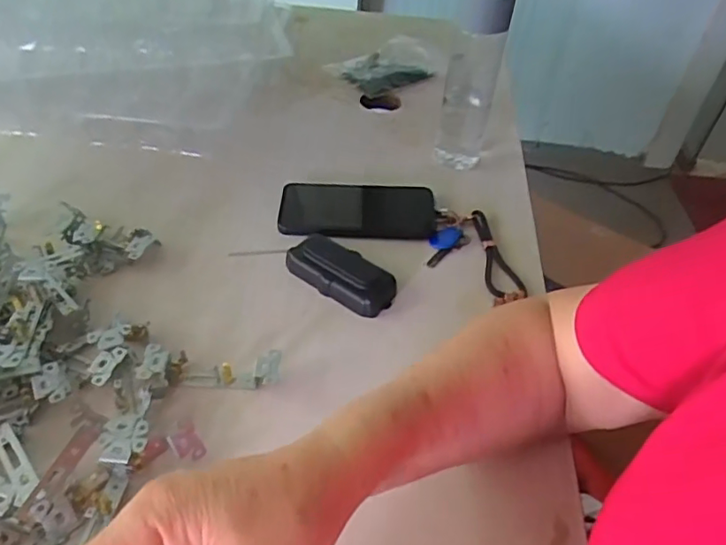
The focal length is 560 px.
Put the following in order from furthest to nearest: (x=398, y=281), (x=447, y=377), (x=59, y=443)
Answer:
(x=398, y=281) > (x=59, y=443) > (x=447, y=377)

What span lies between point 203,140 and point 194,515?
1.455 ft

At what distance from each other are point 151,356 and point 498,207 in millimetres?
405

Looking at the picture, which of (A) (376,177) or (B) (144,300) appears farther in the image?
(A) (376,177)

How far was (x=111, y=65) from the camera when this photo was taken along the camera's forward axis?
559mm

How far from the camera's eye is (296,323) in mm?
498

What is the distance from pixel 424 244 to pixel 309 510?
38.7 centimetres

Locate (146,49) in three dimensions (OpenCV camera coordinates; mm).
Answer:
(-215, -220, 552)

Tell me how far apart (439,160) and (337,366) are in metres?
0.370

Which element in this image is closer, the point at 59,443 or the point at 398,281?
the point at 59,443

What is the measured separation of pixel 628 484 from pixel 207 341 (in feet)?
1.089

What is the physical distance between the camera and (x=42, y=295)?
1.534 feet

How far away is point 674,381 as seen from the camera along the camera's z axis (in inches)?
12.10

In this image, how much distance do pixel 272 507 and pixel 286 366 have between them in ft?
0.721

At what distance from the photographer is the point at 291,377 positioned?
0.446 meters

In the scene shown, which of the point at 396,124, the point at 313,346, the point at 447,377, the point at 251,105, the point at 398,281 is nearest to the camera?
the point at 447,377

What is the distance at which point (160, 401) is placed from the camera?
1.448 feet

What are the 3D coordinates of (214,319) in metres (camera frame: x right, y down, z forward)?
(-0.131, 0.042, 0.492)

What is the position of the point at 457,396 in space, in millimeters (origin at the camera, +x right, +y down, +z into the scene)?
(55, 73, 329)

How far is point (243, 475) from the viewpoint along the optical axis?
0.243m

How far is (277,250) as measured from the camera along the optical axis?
587 millimetres

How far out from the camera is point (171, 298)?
506 mm

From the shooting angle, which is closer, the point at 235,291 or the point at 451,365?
the point at 451,365
